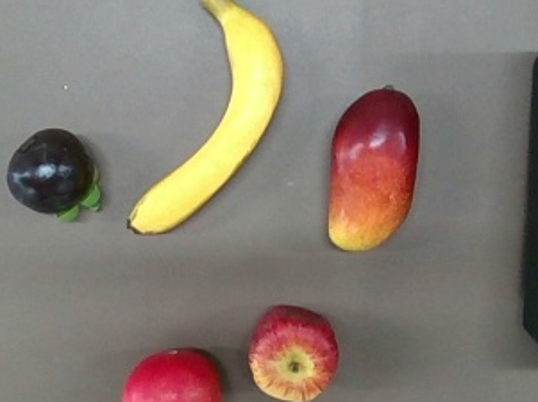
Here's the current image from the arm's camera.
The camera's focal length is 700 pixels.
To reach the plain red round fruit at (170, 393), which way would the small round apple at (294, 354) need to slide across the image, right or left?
left
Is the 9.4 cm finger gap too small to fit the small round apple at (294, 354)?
no
